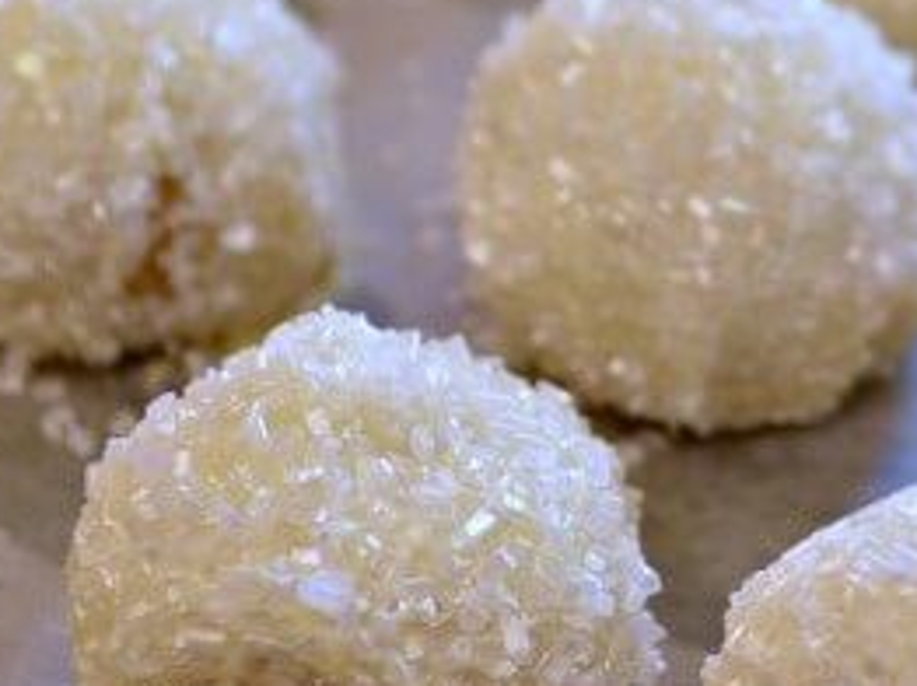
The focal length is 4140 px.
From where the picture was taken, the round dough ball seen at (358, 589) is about 22 cm away.
